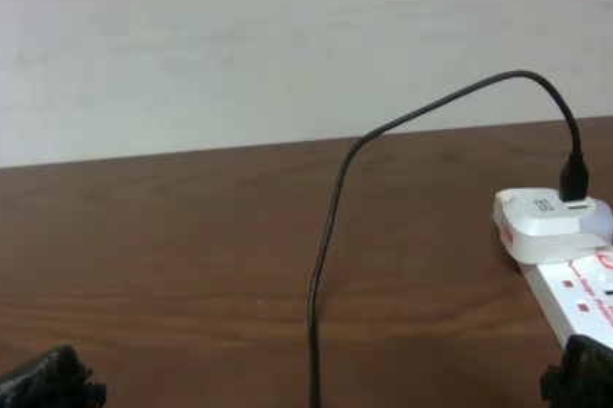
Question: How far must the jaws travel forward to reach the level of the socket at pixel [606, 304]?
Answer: 6.6 in along the approach axis.

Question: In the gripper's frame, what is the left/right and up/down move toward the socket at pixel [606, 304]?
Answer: Move 7.1 in to the right and 3.9 in down.

